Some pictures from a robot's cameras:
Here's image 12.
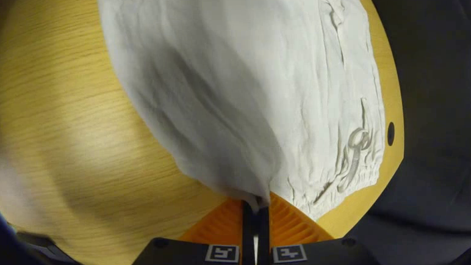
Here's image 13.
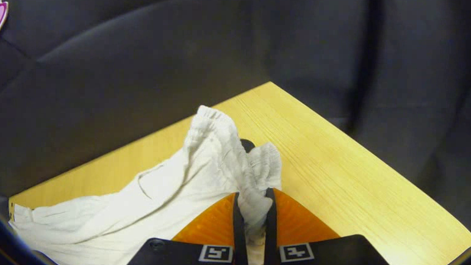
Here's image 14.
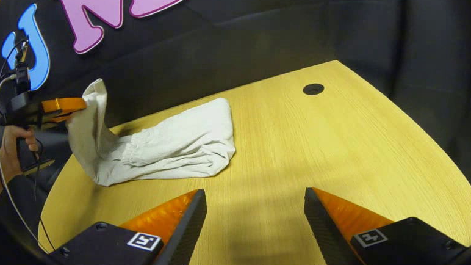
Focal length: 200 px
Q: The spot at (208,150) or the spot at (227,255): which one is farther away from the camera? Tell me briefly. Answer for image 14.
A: The spot at (208,150) is the farther one.
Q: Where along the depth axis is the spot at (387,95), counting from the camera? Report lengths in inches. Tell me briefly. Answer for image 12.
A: 10.8 inches.
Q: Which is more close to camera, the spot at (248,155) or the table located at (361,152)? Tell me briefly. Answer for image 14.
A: The table located at (361,152) sits closer.
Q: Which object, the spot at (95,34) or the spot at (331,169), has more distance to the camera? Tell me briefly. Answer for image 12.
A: The spot at (331,169), I'd say.
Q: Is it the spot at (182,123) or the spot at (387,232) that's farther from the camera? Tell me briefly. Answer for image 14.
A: It would be the spot at (182,123).
